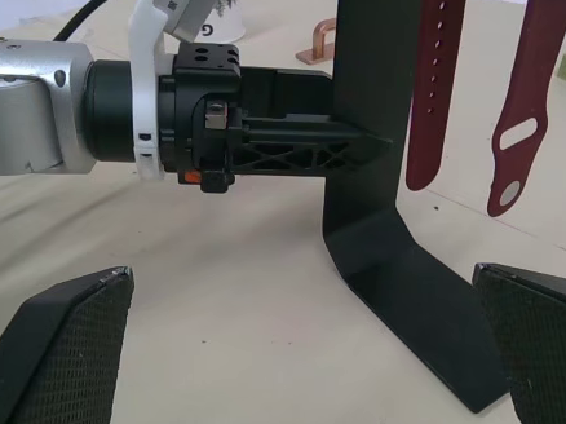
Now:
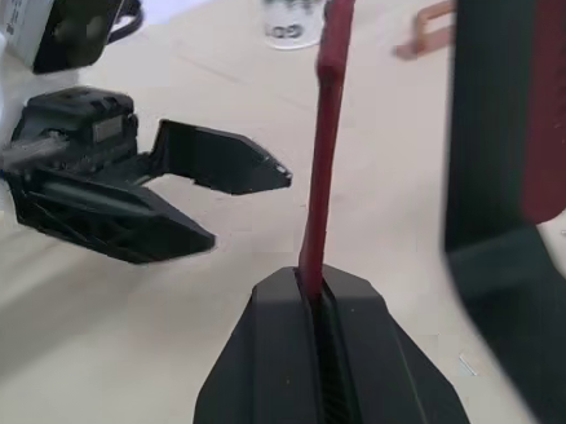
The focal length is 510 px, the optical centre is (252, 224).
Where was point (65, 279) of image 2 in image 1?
out of view
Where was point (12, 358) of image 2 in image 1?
out of view
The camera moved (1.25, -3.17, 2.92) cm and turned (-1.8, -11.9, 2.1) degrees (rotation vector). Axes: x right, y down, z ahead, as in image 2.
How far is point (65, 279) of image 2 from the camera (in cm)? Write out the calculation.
Match in image 1: out of view, so can't triangulate
Depth ~ 32.4 cm
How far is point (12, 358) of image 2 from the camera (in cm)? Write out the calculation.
Match in image 1: out of view, so can't triangulate
Depth ~ 28.3 cm
